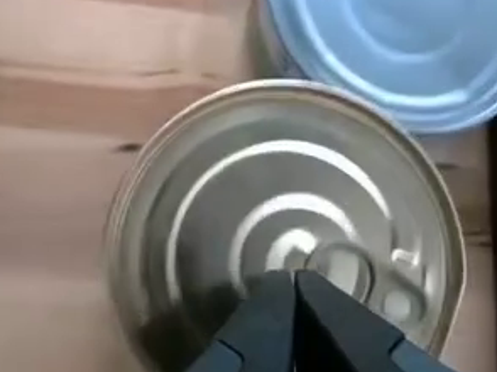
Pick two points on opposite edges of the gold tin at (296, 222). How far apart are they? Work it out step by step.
Physical size ~ 8.3 cm
Edge pixels: (105, 246), (454, 204)
Size in the image = sqrt((454 - 105)**2 + (246 - 204)**2) = 352 px
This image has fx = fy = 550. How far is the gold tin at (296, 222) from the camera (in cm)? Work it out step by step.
Distance from the camera = focal length * physical size / size in the image = 550 * 8.3 / 352 = 13.0 cm
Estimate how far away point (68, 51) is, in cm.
16.9
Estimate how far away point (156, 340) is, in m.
0.119
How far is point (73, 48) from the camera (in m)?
0.170
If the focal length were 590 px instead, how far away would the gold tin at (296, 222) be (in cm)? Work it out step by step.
Distance from the camera = focal length * physical size / size in the image = 590 * 8.3 / 352 = 13.9 cm
